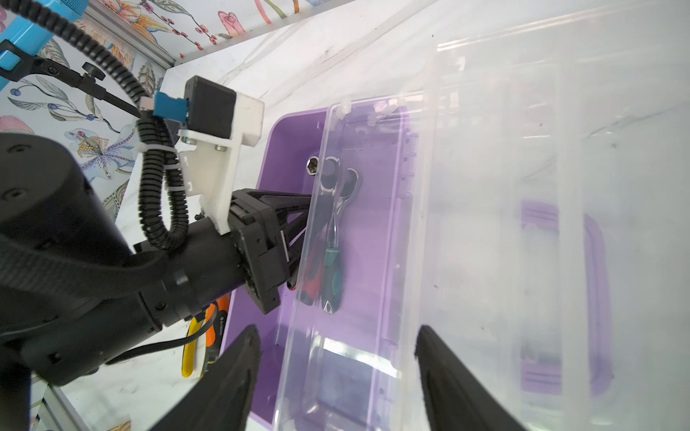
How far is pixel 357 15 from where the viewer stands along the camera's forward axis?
35.5 cm

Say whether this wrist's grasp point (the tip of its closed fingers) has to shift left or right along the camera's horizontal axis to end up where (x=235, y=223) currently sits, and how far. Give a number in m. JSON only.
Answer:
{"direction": "left", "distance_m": 0.066}

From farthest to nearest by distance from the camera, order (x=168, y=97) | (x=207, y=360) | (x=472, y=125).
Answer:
1. (x=207, y=360)
2. (x=472, y=125)
3. (x=168, y=97)

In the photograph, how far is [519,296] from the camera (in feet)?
0.64

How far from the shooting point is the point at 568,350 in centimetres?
17.4

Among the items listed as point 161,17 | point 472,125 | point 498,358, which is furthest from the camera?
point 161,17

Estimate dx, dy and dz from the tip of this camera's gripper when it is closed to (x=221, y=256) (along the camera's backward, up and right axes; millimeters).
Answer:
(-71, 16, -77)

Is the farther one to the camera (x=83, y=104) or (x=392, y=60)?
(x=83, y=104)

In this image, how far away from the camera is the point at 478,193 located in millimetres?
225

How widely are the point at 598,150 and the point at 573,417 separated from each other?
0.19 metres

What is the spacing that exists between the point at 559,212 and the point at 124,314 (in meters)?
0.31

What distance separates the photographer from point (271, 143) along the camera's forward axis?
287 mm

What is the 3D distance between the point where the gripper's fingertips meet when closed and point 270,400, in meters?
0.18

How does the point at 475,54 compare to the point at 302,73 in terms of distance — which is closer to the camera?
the point at 475,54

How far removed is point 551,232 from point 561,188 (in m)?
0.04

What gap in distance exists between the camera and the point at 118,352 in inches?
5.53

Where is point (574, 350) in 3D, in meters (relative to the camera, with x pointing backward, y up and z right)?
(-0.172, -0.099, 0.171)

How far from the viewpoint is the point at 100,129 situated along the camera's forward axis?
56.9 cm

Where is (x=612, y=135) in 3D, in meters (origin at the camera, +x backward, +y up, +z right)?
(-0.191, 0.051, 0.220)

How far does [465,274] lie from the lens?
21.4cm

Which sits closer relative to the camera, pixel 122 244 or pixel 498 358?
pixel 122 244

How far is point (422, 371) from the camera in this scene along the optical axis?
0.291 ft

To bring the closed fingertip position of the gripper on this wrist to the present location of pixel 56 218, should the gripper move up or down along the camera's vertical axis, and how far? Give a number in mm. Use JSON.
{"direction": "up", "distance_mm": 45}

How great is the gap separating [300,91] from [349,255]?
249 millimetres

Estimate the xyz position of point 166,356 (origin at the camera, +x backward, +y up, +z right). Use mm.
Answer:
(-367, -217, -257)

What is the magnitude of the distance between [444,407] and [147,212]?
16.0 centimetres

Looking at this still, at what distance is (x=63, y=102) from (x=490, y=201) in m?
0.81
